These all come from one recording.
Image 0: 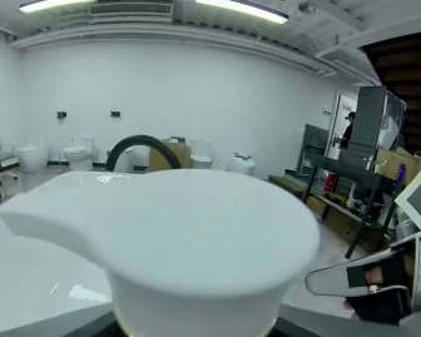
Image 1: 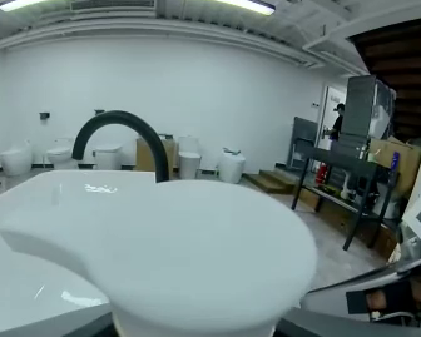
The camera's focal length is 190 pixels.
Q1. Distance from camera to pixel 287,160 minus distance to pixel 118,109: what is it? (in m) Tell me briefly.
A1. Around 0.86 meters deeper.

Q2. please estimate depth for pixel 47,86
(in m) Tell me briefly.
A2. Approximately 2.81 meters.

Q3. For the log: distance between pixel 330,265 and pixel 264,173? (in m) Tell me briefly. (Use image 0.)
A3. My estimate is 2.75 meters.

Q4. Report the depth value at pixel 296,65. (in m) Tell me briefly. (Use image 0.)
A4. 3.61 meters.

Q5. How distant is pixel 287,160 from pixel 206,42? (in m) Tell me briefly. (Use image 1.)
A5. That's roughly 2.87 meters.

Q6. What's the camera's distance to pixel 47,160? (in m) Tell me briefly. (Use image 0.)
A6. 3.03 meters.

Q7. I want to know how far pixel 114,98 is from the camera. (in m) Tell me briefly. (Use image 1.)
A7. 3.20 meters or so.

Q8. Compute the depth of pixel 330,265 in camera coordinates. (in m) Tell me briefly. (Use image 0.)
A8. Looks like 1.43 meters.

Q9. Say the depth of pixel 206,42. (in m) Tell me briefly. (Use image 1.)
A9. It's 3.36 meters away.

